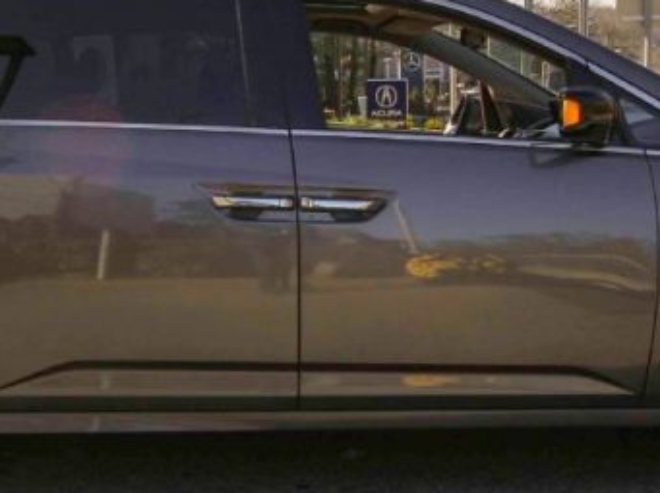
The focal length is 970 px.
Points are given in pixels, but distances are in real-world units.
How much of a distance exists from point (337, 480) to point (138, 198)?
1306 millimetres

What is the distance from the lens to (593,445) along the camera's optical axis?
4078 millimetres

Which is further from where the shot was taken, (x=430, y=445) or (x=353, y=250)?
(x=430, y=445)

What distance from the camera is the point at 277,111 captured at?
3.35 meters

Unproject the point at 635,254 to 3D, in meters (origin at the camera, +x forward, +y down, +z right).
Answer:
(3.39, 0.02, 1.03)

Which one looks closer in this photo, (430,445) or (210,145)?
(210,145)

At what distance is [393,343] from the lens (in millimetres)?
3380

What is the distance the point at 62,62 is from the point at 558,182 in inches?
69.4

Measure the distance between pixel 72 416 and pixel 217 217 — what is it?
873 mm

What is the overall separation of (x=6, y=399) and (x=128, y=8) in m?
1.43

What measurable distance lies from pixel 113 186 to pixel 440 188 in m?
1.10

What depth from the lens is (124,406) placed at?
3.41 meters

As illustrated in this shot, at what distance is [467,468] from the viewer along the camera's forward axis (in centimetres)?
384

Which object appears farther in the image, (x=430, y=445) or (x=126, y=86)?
(x=430, y=445)

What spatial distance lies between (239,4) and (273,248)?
2.92 feet

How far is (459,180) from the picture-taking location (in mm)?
3336

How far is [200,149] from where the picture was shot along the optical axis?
328 cm

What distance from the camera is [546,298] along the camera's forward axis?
3.39m

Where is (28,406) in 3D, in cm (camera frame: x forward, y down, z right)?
(340, 55, -105)

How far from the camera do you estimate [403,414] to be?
137 inches

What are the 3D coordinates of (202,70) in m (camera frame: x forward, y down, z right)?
(3.36, -0.62, -0.45)
